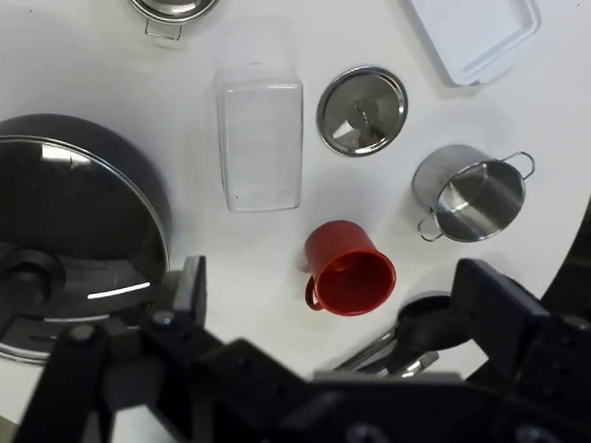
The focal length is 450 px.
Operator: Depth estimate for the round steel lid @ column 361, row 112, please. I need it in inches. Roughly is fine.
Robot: 20 in or so.
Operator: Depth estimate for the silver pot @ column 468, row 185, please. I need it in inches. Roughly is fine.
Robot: 19 in or so.
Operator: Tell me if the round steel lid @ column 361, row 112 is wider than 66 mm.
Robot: Yep.
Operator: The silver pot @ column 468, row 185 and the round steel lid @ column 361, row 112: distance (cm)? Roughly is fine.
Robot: They're about 14 cm apart.
